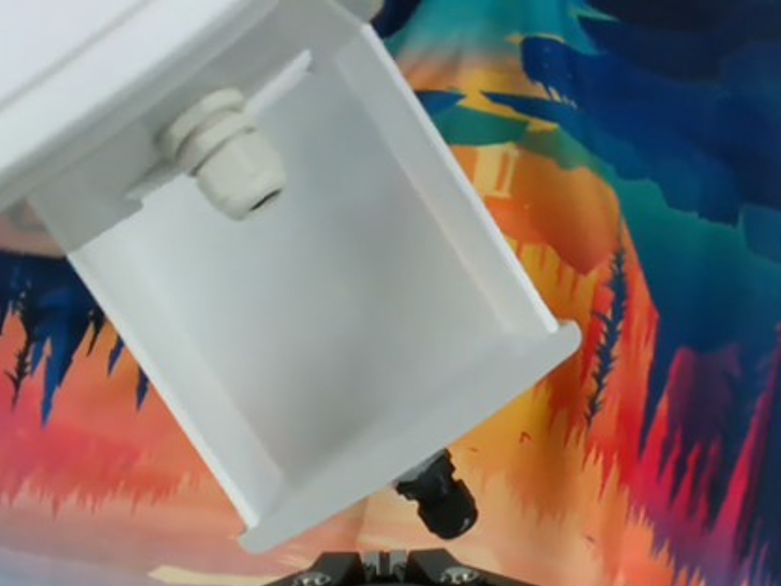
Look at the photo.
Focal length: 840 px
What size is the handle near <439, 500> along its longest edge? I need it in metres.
0.037 m
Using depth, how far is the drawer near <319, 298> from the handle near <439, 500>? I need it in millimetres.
126 mm
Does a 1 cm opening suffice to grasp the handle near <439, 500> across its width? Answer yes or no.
no
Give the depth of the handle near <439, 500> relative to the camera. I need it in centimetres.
36.7 cm
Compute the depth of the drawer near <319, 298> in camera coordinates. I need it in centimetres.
43.2 cm
